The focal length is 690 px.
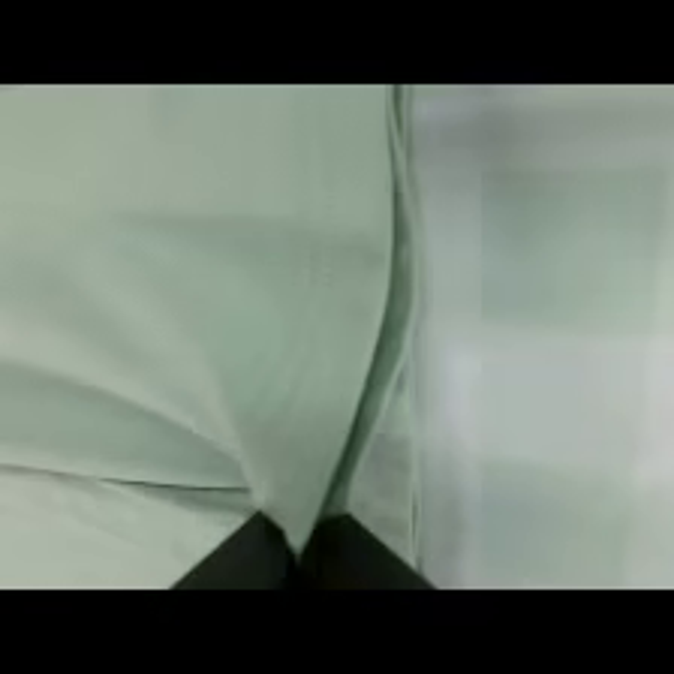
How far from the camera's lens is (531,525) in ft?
0.70

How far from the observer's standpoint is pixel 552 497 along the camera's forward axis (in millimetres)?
206

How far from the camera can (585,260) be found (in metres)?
0.17

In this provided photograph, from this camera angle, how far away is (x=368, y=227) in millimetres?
197

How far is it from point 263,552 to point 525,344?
93 mm

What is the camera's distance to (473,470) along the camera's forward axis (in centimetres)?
21.4

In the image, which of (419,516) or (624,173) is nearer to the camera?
(624,173)

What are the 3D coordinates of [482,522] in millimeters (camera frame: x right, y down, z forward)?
(61, 47, 221)

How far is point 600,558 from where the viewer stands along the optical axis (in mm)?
207

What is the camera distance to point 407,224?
0.19m

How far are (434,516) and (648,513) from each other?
6.3 cm

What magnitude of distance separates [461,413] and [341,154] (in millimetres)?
83

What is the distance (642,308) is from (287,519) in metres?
0.10

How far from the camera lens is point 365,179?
0.630 feet

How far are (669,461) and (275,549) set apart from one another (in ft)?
0.36

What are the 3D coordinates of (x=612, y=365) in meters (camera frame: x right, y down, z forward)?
(0.083, -0.002, 0.179)

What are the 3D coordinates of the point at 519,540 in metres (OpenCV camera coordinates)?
(0.071, 0.052, 0.218)

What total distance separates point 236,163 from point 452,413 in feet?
0.33

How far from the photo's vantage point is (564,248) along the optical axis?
172mm
